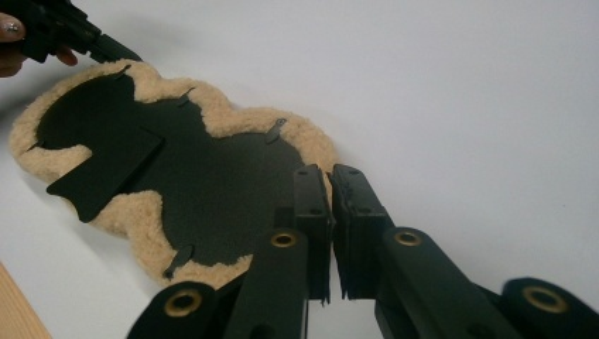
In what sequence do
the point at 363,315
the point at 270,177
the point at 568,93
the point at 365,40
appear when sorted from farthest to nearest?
the point at 365,40, the point at 568,93, the point at 270,177, the point at 363,315

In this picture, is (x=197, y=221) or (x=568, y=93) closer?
(x=197, y=221)

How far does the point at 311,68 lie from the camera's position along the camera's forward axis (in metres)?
0.28

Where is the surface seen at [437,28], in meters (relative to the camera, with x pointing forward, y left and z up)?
(0.278, -0.126, 0.128)

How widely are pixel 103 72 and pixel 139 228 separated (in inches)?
7.43

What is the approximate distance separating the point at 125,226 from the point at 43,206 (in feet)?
0.38

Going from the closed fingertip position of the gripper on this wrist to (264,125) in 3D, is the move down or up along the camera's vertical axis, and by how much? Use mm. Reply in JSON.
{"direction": "up", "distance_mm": 36}

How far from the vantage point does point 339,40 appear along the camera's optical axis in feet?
0.96

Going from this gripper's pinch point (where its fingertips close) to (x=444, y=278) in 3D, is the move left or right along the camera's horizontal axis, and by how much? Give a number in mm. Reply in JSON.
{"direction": "right", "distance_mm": 18}

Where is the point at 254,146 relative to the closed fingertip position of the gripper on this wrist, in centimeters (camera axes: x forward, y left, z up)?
(8.5, 3.7, 2.1)

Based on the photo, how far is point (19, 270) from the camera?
20.9cm

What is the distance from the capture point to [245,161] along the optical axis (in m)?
0.19

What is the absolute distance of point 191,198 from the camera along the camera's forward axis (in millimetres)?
182

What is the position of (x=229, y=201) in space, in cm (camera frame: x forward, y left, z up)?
(17.6, 4.0, -1.8)

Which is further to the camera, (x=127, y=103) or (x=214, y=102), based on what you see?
(x=127, y=103)

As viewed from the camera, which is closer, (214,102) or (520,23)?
(214,102)

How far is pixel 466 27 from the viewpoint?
0.27 m

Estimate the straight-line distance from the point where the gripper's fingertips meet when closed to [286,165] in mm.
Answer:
73

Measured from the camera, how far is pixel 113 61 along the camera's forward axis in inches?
11.63

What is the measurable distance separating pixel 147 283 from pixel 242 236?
0.08 metres

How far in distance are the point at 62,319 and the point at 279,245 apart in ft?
0.64

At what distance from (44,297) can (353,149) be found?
22.4 centimetres

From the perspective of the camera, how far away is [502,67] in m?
0.24

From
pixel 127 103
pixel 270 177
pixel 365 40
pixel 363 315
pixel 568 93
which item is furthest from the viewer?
pixel 365 40

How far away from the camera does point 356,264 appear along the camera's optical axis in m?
0.08

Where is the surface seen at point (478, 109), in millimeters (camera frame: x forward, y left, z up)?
(220, -129, 43)

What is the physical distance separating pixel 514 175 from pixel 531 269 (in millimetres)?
57
